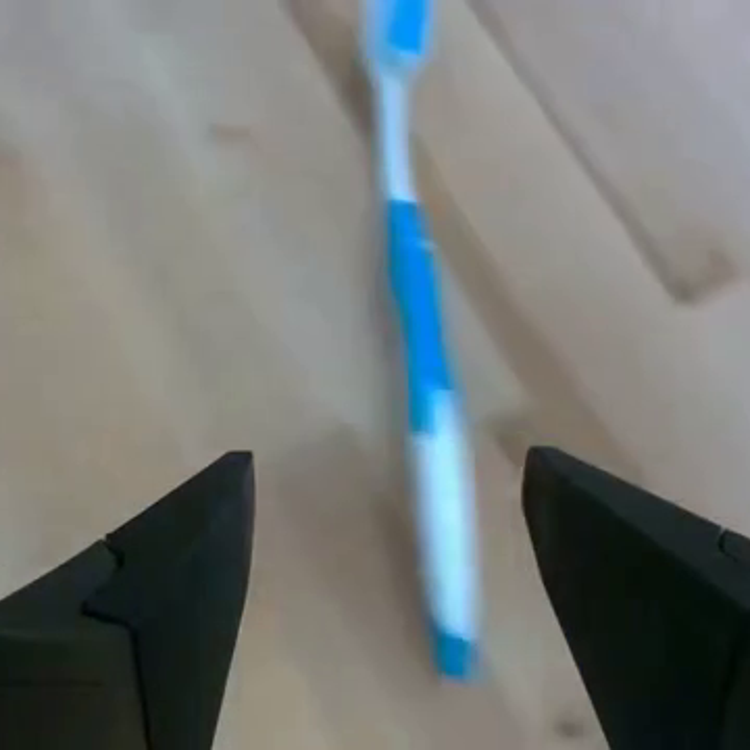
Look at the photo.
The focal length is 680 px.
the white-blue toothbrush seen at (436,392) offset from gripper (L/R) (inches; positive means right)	+0.6
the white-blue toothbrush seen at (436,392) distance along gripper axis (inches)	2.5
